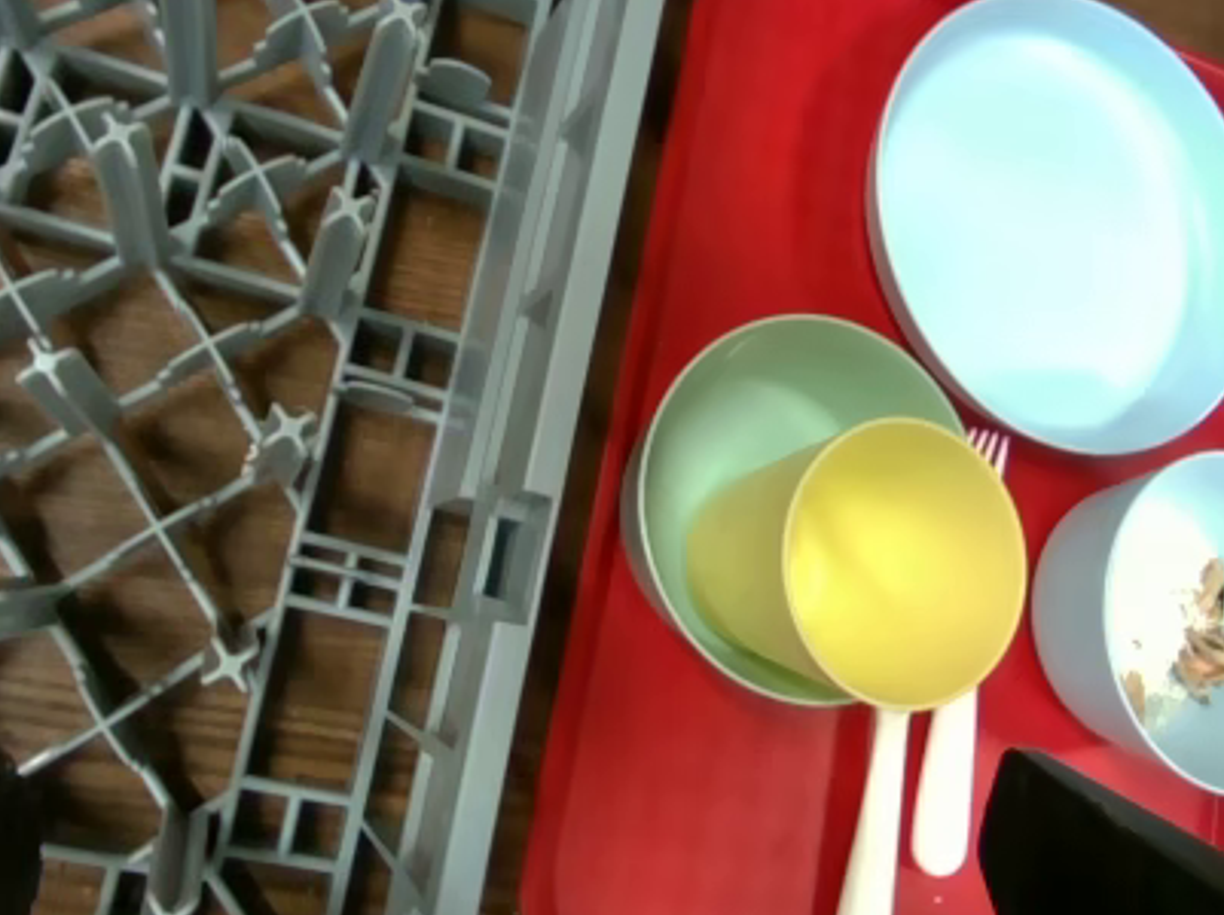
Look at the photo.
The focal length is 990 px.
- Taking max over x of the image's centre point and the yellow cup, which would be picked, the object or the centre?
a. the object
b. the centre
- a
- If an object at the centre and the yellow cup were listed from left to right, would the yellow cup be listed after or before the centre object?
a. after
b. before
- a
